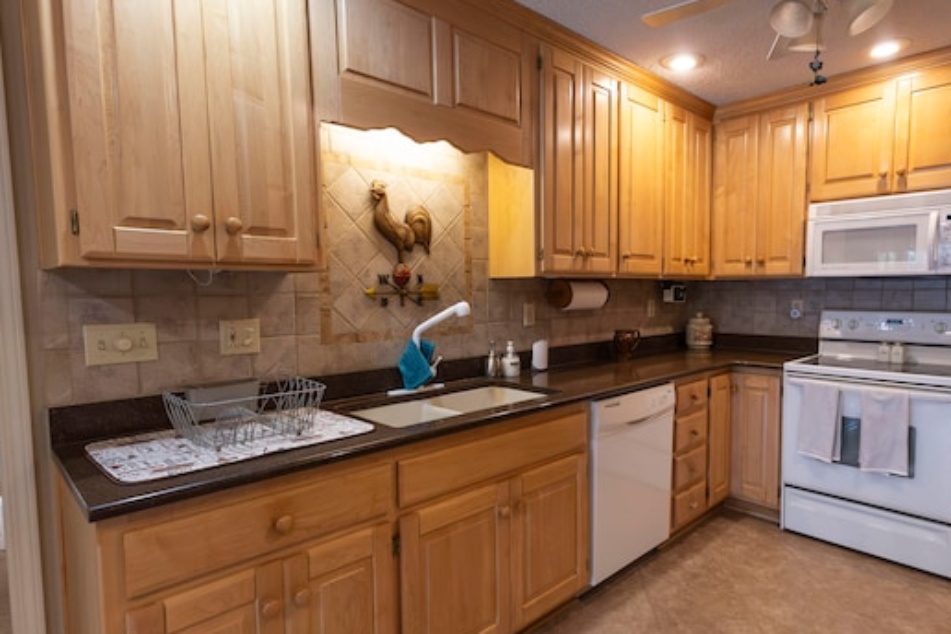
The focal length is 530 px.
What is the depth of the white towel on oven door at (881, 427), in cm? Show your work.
Edges: (885, 389), (884, 474)
True span ≈ 39.4 cm
Span in pixels = √((885 - 884)² + (474 - 389)²) = 85 px
Distance = focal length · true span / span in pixels = 530 · 39.4 / 85 = 245.7 cm
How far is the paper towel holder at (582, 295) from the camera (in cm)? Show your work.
Edges: (547, 295), (609, 295)
True span ≈ 32.2 cm
Span in pixels = 609 - 547 = 62 px
Distance = focal length · true span / span in pixels = 530 · 32.2 / 62 = 275.3 cm
